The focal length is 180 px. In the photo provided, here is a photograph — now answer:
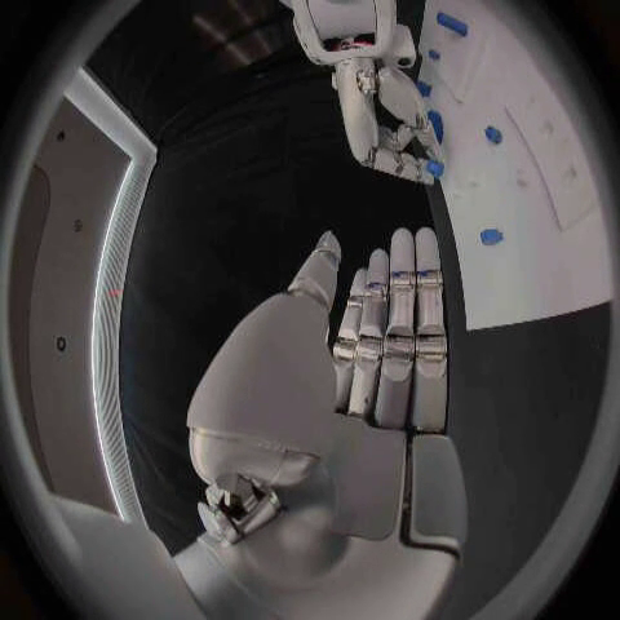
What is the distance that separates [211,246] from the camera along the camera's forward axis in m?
0.705

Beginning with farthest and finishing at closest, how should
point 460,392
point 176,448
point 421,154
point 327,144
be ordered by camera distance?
point 327,144 → point 176,448 → point 421,154 → point 460,392

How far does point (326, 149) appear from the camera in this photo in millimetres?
716

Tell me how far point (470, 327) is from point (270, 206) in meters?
0.755

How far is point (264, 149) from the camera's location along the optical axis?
0.775 metres

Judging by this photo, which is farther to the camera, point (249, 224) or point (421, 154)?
point (249, 224)

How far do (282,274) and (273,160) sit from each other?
516 mm

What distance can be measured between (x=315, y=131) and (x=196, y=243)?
768mm

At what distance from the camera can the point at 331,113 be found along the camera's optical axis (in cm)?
77.3

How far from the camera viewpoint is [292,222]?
0.665 meters

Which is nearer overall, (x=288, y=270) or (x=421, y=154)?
(x=421, y=154)

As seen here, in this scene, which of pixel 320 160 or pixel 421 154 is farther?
pixel 320 160

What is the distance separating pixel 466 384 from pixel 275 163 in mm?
958

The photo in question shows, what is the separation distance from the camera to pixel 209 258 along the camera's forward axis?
69.3 cm

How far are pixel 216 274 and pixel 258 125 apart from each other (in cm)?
80.4

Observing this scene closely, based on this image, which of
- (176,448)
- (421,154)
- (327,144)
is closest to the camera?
(421,154)

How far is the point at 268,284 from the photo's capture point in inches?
24.96

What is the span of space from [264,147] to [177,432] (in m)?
1.201

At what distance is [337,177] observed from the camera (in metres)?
0.670

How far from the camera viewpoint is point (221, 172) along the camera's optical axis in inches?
31.13

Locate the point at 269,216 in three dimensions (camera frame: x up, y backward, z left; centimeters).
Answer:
(31.6, -68.8, 18.6)

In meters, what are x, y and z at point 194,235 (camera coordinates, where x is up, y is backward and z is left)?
(0.299, -0.733, 0.597)

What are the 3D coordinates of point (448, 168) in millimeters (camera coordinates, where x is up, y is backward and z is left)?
(175, -189, -209)
